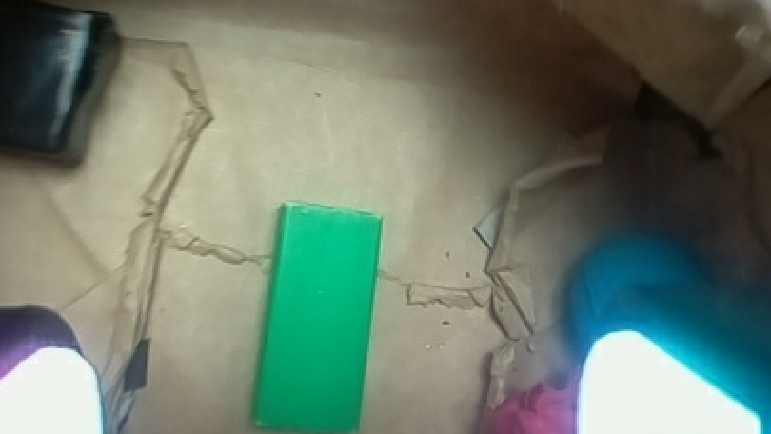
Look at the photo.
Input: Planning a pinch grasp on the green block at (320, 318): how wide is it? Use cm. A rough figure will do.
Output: Approximately 3 cm.
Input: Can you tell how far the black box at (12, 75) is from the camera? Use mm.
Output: 177 mm, roughly.
